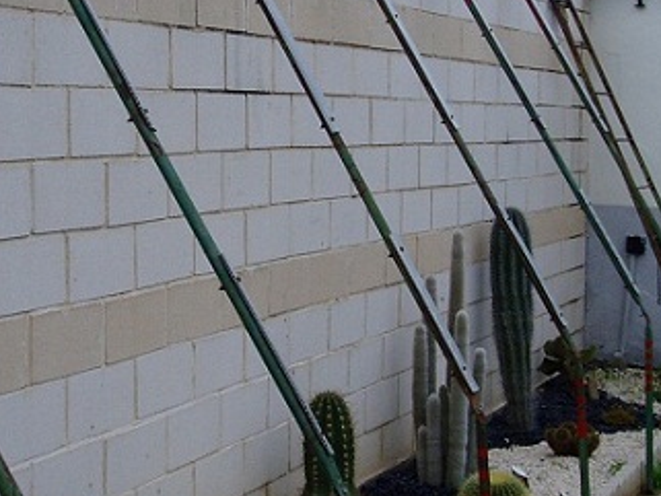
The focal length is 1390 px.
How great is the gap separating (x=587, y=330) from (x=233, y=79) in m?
6.12

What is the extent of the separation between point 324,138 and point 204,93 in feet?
3.90

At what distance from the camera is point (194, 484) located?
542cm

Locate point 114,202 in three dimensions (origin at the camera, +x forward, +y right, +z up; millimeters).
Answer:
(4827, -758, 159)

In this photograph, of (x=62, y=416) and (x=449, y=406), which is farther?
(x=449, y=406)

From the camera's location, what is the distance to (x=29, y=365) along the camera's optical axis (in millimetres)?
4379

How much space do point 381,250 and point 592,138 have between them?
4.48 m

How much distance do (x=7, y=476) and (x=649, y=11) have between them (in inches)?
350

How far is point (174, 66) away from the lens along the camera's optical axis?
5.23 meters

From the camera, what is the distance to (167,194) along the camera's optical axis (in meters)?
5.15

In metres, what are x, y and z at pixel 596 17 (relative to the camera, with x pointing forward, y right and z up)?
(11.09, 2.07, 1.81)

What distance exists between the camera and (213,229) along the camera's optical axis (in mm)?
5517

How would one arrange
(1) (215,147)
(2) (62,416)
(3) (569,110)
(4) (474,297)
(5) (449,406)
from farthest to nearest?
(3) (569,110)
(4) (474,297)
(5) (449,406)
(1) (215,147)
(2) (62,416)

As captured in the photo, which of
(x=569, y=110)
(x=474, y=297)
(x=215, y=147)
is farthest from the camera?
(x=569, y=110)

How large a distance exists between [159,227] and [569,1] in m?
5.92

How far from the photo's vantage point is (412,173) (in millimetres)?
7707

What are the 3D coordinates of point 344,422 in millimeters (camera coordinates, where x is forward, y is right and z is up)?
(5612, 56, -707)

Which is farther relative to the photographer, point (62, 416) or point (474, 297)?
point (474, 297)

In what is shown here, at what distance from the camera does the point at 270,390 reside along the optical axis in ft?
19.7

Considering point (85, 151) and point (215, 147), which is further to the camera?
point (215, 147)

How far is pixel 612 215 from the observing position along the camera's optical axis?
36.4 feet

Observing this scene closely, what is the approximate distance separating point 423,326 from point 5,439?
3.50 metres

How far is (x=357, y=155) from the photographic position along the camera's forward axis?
22.9ft
